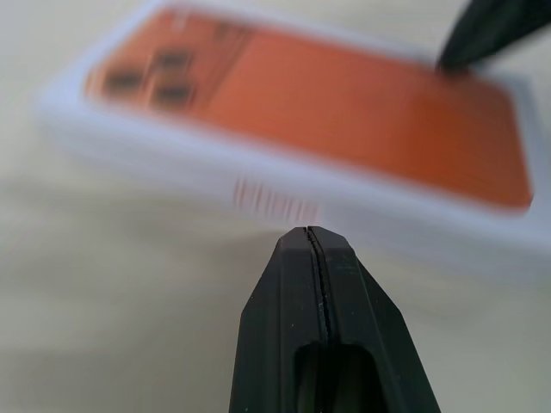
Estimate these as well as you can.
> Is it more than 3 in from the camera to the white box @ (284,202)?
yes
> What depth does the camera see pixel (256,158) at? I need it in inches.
4.3 in
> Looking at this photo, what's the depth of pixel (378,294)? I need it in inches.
2.6 in
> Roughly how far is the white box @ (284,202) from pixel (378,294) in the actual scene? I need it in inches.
2.0 in
